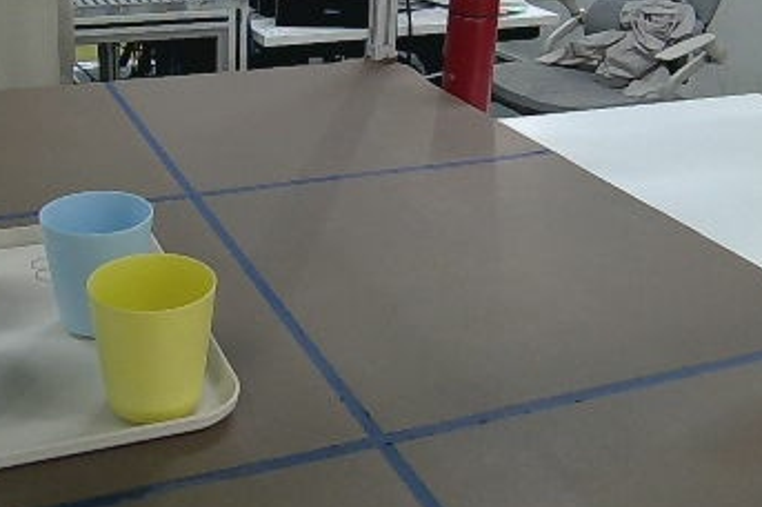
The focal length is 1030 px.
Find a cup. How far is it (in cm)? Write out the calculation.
Pixel: (149, 299)
Edges: (152, 254), (152, 421)
Span in pixels = 421 − 254 = 167 px
Actual span ≈ 10.1 cm
Distance from the camera = focal length × actual span ÷ span in pixels = 1030 × 10.1 ÷ 167 = 62.3 cm
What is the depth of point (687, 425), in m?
0.635
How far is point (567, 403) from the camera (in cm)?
65.5
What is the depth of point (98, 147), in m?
1.082
